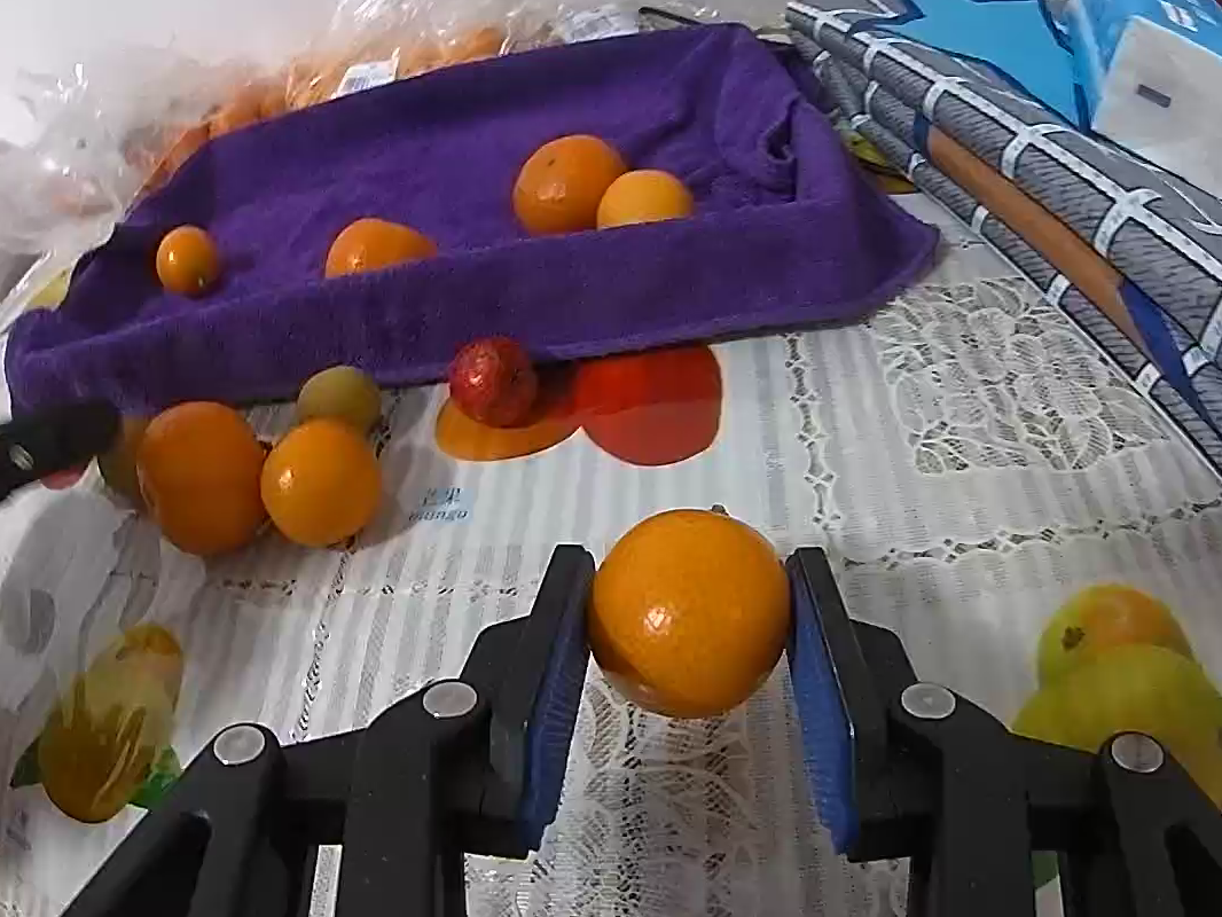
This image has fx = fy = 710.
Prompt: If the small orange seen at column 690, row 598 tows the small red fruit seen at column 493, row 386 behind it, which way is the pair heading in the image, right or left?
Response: Right

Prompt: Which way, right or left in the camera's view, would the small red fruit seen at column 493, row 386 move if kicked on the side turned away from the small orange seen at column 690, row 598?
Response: Right

